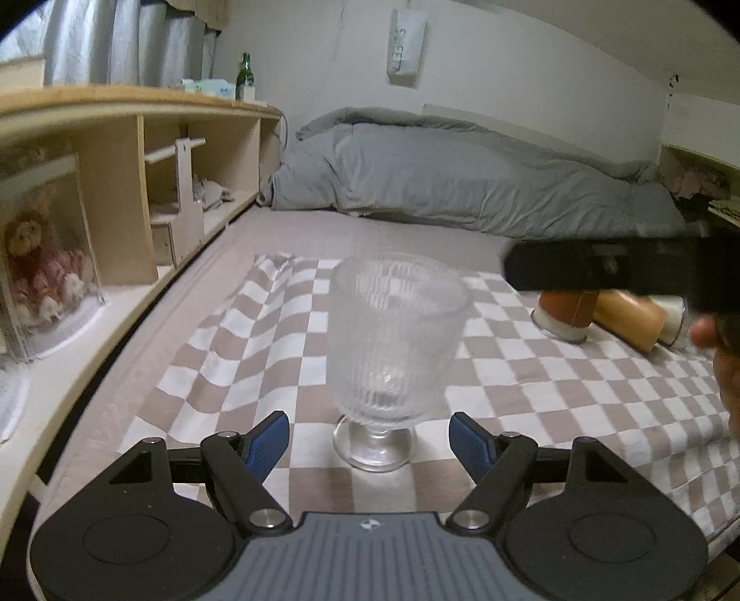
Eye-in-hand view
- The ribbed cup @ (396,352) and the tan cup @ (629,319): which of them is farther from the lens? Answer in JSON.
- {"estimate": "tan cup"}
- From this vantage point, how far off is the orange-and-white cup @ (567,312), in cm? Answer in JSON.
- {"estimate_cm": 36.0}
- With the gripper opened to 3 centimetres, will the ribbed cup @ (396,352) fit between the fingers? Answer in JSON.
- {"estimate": false}
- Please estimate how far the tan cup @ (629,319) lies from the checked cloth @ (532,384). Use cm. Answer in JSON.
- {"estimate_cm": 21.8}
